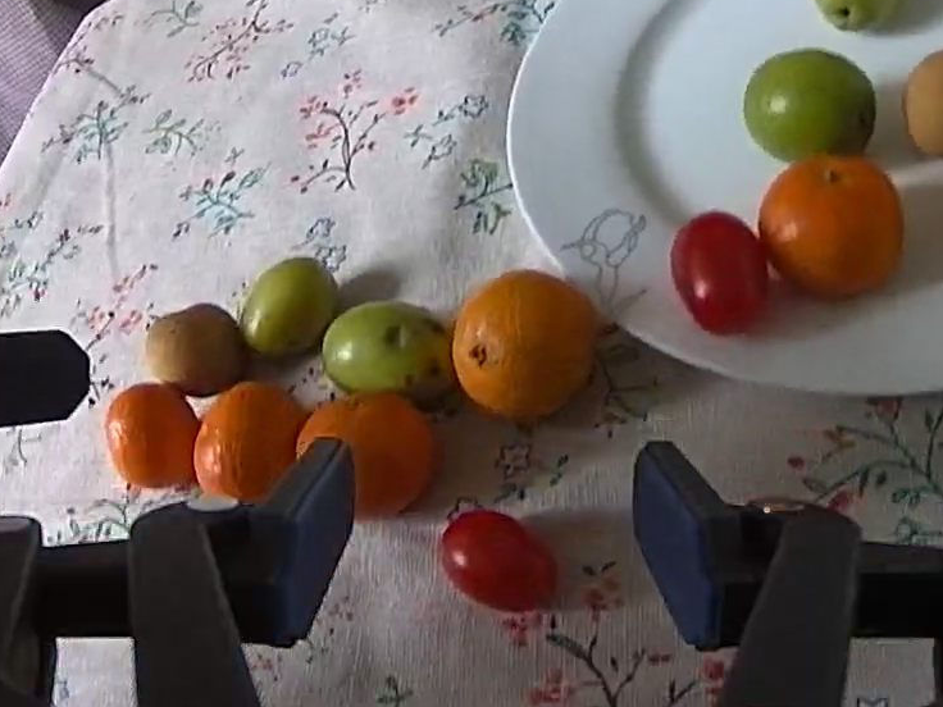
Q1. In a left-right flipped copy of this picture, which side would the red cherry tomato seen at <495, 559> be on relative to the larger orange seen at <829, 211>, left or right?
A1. right

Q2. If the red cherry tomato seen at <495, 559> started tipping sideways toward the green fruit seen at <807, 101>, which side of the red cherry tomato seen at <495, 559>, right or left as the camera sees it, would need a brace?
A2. right

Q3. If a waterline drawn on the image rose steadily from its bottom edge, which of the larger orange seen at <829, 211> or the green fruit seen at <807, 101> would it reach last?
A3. the green fruit

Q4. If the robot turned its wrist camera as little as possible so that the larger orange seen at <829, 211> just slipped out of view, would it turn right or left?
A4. left

